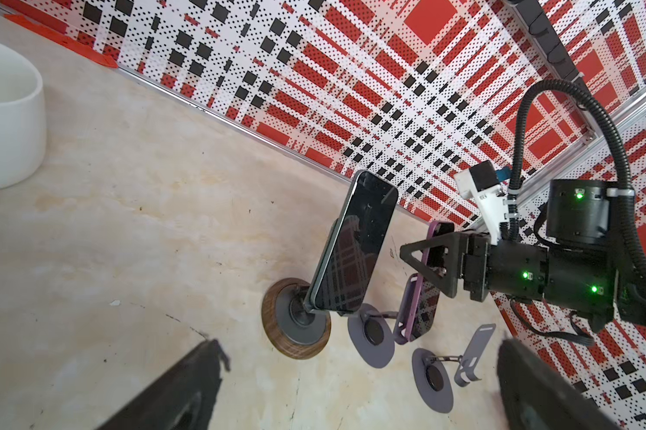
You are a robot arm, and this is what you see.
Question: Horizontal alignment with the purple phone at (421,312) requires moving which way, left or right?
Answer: right

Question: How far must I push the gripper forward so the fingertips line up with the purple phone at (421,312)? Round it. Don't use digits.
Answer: twenty centimetres

